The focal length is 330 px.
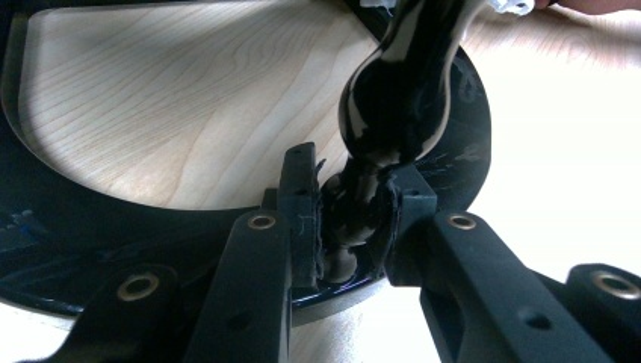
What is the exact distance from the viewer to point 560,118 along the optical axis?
19.3cm

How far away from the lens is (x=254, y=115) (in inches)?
6.40

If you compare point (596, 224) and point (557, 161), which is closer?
point (596, 224)

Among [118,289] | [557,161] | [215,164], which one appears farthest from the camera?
[557,161]

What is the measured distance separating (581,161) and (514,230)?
2.84 inches

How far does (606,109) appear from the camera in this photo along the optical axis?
0.672 feet

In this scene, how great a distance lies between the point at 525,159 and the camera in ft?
0.55

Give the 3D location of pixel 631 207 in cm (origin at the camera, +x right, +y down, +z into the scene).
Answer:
(15.1, 1.3, 15.9)

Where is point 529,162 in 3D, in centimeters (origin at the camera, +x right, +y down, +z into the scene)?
(10.7, -1.0, 16.7)

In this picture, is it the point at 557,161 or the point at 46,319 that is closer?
the point at 46,319

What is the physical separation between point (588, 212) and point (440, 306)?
12.8 centimetres

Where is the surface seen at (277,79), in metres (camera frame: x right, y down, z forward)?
(-0.024, -0.056, 0.181)

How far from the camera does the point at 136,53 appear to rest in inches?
7.00

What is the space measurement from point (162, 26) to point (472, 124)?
18.6 centimetres

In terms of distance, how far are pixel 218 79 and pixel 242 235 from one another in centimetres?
12.6

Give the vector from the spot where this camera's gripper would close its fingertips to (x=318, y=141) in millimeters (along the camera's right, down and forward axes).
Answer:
(-11, -21, 48)

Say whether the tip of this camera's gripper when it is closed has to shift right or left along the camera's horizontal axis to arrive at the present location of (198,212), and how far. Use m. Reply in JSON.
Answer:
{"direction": "left", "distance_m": 0.052}

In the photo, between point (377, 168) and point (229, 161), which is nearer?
point (377, 168)

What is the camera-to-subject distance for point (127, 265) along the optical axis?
96 mm

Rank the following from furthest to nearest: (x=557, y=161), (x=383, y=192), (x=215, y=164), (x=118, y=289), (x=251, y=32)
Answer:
(x=251, y=32) → (x=557, y=161) → (x=215, y=164) → (x=383, y=192) → (x=118, y=289)

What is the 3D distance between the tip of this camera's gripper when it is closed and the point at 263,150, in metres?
0.06

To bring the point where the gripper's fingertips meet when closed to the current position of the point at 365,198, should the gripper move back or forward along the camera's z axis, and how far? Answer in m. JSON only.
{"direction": "back", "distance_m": 0.026}

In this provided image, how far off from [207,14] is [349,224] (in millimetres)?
185

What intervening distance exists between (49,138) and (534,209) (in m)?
0.22

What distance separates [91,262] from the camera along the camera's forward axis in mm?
95

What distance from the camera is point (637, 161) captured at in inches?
7.09

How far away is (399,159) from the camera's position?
7.2 centimetres
